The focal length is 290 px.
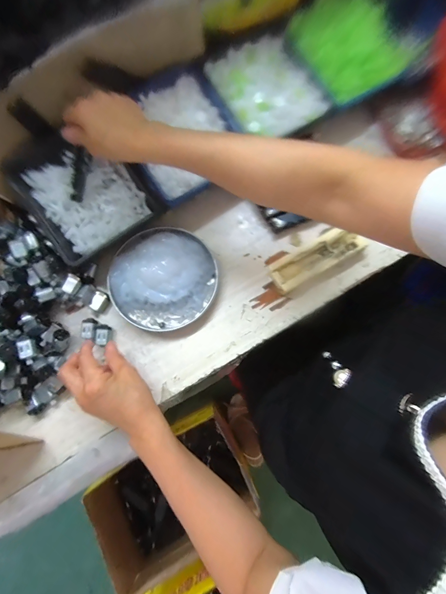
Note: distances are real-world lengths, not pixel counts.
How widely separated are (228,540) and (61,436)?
0.750ft

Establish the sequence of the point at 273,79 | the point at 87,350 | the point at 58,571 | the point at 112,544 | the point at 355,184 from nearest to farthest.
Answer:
the point at 355,184 < the point at 87,350 < the point at 273,79 < the point at 112,544 < the point at 58,571

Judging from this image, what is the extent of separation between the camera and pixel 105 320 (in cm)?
39.6

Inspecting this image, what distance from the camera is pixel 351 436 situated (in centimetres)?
41.5

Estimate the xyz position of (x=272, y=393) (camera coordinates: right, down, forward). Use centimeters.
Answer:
(8.1, 15.9, 48.2)

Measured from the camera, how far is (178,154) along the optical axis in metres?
0.301

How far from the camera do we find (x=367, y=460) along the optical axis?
0.391 meters

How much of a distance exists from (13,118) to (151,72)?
0.189 m

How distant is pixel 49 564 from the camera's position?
983 millimetres

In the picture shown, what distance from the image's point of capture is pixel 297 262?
1.340ft

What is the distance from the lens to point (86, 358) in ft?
1.070

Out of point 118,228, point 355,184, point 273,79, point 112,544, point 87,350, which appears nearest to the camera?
point 355,184

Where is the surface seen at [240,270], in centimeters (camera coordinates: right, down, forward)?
(2.6, -3.8, 42.5)

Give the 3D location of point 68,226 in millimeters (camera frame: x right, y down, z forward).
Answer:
(-205, -93, 389)

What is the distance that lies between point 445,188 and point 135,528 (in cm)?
87.5

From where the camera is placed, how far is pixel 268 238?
0.438m

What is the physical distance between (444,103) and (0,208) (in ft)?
2.175

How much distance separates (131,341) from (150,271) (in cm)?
9.7

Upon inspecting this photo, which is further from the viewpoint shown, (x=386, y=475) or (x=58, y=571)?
(x=58, y=571)

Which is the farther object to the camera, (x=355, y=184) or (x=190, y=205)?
(x=190, y=205)

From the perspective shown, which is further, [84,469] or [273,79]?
[273,79]

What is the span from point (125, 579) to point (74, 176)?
726 mm

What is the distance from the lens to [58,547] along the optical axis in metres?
1.013
